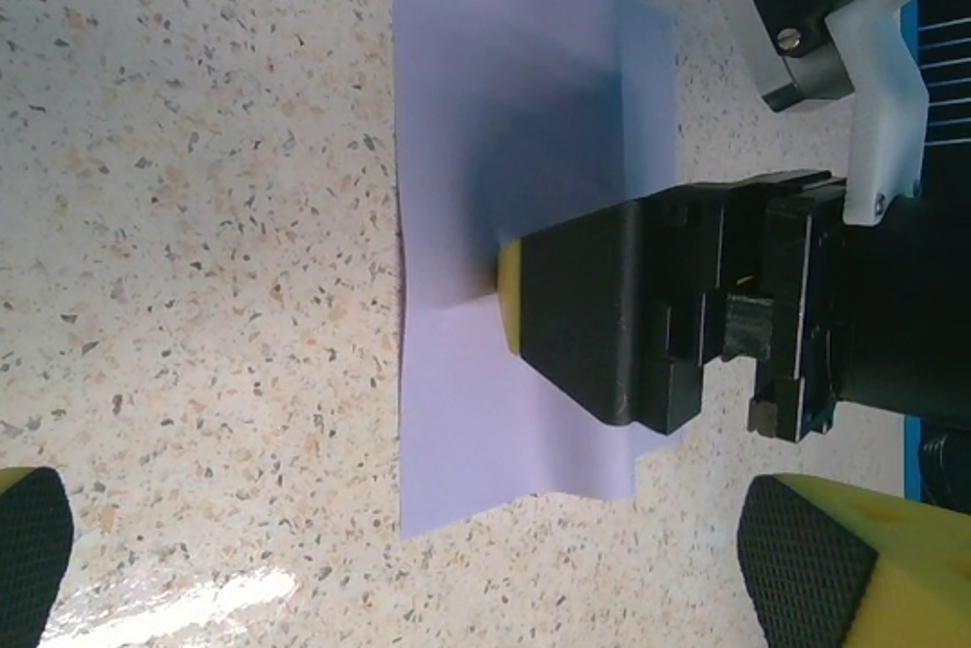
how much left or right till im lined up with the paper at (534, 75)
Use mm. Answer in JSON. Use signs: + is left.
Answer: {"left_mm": -47}
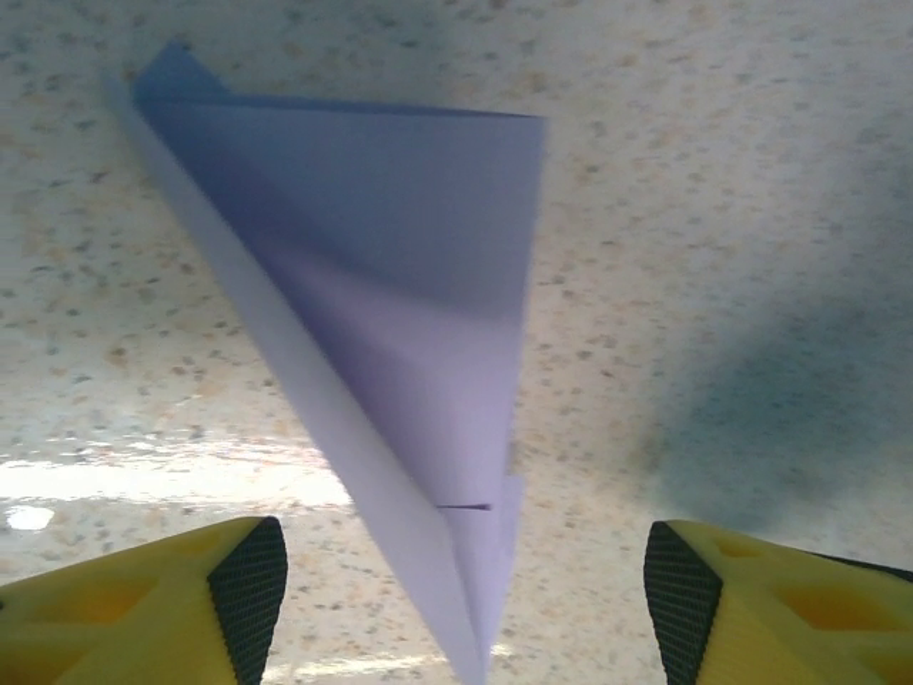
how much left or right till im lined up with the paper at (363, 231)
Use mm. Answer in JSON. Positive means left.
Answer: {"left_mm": 25}
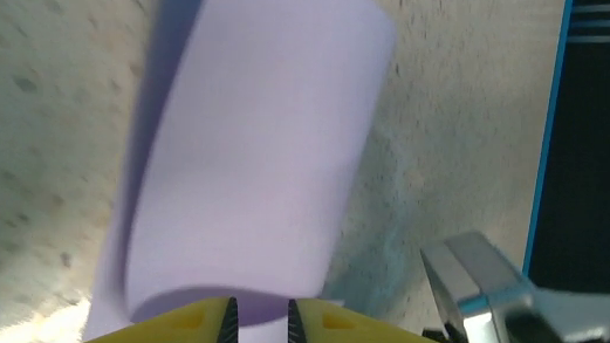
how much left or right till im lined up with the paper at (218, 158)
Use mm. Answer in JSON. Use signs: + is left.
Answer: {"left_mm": 14}
